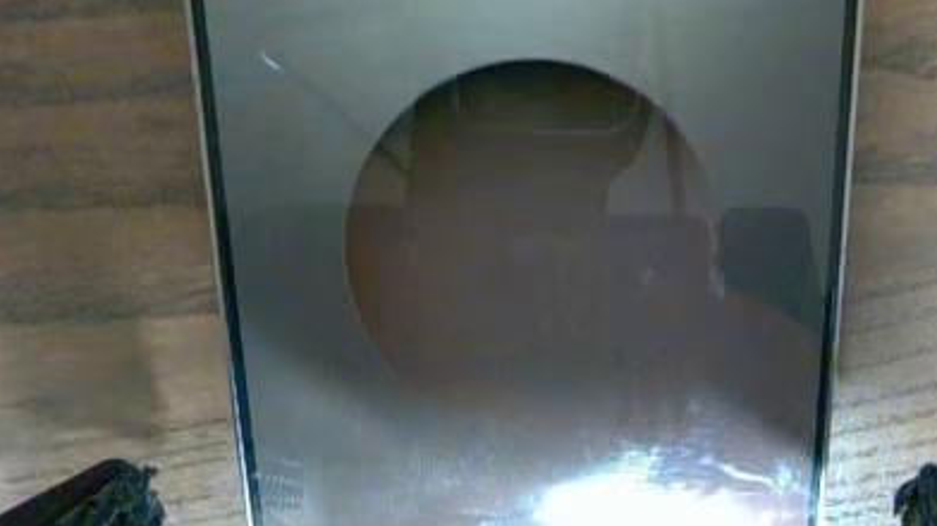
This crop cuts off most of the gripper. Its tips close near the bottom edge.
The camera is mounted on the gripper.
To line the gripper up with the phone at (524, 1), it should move 0.1 cm to the left and 5.7 cm up.
